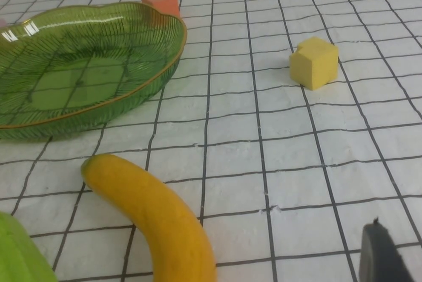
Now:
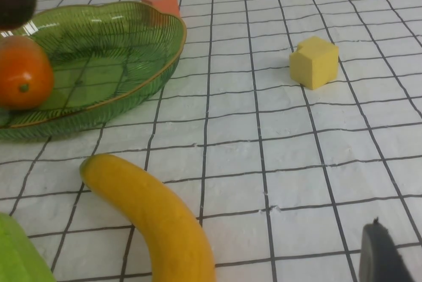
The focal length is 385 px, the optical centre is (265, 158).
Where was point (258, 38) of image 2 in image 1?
[258, 38]
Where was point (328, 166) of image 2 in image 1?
[328, 166]
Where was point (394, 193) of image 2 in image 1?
[394, 194]
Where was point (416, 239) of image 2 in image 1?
[415, 239]
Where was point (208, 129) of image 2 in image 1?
[208, 129]
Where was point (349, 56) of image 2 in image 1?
[349, 56]
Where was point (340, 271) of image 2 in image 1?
[339, 271]
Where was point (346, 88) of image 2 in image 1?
[346, 88]
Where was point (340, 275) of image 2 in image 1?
[340, 275]
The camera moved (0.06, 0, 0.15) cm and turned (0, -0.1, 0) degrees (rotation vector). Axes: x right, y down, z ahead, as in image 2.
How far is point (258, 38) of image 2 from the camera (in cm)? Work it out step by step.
Match in image 1: (258, 38)
Lens distortion: small
Corrected for the turn = (258, 38) rotated by (0, 0.1, 0) degrees = (259, 38)
Disparity in x = 259 − 258 = 1 px, too small to triangulate
Estimated depth ≈ 47.0 cm
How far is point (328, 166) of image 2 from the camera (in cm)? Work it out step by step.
Match in image 1: (328, 166)
Lens distortion: small
Corrected for the turn = (328, 166) rotated by (0, 0.1, 0) degrees = (329, 166)
Disparity in x = 329 − 328 = 1 px, too small to triangulate
Estimated depth ≈ 30.0 cm
